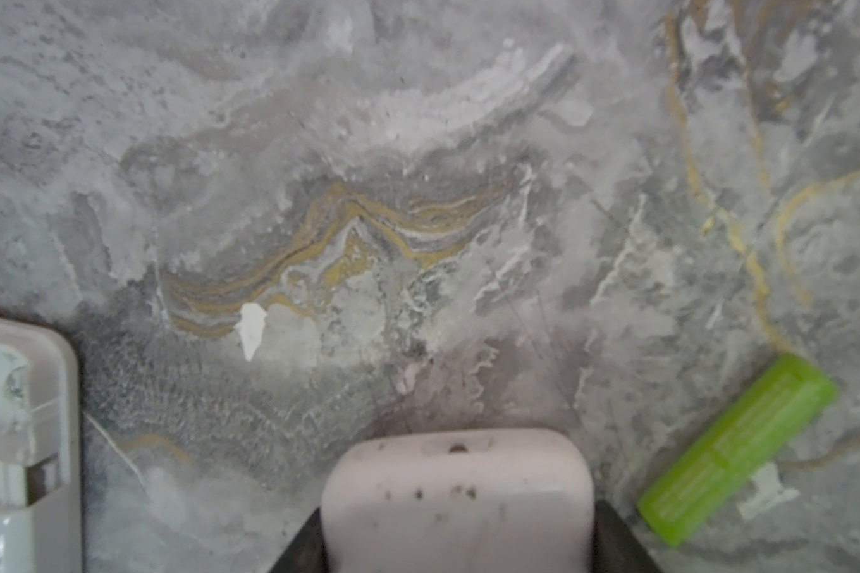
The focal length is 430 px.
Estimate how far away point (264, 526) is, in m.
0.107
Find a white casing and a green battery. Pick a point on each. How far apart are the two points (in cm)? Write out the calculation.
White casing: pixel (457, 518), depth ≈ 7.7 cm
Green battery: pixel (795, 391), depth ≈ 7.9 cm
Offset in the image plane ≈ 6.7 cm
Depth offset = 7.9 − 7.7 = 0.2 cm
Straight-line distance = √(offset in the image plane² + depth offset²) = √(6.7² + 0.2²) = 6.7 cm
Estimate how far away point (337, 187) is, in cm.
9.1
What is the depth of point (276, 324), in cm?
9.8
